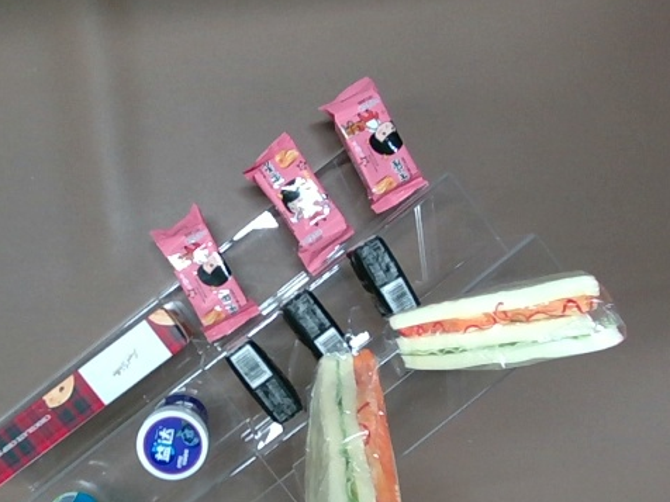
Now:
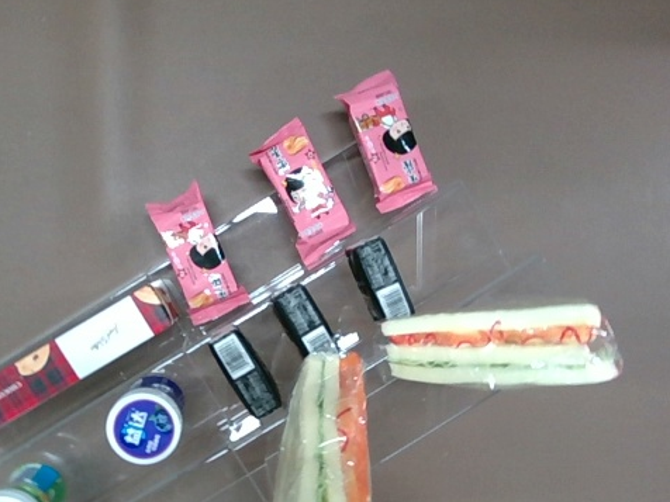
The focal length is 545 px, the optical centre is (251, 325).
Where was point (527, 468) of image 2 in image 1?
[552, 447]
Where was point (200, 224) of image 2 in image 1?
[204, 244]
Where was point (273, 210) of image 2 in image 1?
[273, 223]
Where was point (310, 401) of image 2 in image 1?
[329, 400]
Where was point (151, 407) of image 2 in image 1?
[177, 423]
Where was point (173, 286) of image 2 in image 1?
[185, 306]
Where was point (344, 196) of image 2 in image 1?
[339, 201]
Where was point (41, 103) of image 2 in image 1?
[40, 148]
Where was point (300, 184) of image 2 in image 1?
[295, 195]
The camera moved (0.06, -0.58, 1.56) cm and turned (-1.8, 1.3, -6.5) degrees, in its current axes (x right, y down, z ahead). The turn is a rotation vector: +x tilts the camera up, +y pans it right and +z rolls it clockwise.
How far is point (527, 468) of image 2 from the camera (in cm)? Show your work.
Same point in image 1: (552, 447)
Lens distortion: small
Corrected for the turn = (552, 447) rotated by (1.8, -1.3, 6.5) degrees = (520, 460)
Parallax in y = 460 - 468 = -8 px, too small to triangulate
Depth by eye: about 59.4 cm
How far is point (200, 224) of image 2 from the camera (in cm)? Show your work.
Same point in image 1: (204, 244)
Lens distortion: small
Corrected for the turn = (204, 244) rotated by (1.8, -1.3, 6.5) degrees = (202, 221)
Parallax in y = 221 - 224 = -3 px, too small to triangulate
Depth by eye: about 49.7 cm
